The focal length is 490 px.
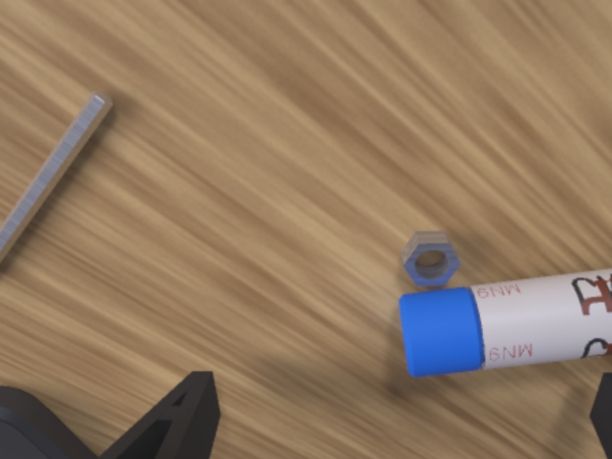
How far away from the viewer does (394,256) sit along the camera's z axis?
0.317ft

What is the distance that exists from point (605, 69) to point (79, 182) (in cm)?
9.4

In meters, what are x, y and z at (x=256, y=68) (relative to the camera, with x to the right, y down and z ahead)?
(-0.008, -0.026, 0.081)

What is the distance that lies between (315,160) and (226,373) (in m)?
0.057

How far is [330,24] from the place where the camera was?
0.252ft

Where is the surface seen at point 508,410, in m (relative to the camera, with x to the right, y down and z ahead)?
(0.050, 0.044, 0.116)

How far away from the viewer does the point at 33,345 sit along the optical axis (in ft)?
0.376

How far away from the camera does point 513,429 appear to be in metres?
0.119

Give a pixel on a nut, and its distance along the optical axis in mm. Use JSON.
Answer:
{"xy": [435, 270], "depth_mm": 95}

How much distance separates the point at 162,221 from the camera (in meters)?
0.097

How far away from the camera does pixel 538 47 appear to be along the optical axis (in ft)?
0.248

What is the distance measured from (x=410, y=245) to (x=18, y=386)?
97mm

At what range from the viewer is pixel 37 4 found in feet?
0.261

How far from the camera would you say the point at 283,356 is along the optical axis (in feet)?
0.366

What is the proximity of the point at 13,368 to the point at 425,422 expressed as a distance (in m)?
0.097

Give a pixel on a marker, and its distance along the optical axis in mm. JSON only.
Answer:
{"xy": [601, 312], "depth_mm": 83}

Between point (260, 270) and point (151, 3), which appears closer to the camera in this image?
point (151, 3)
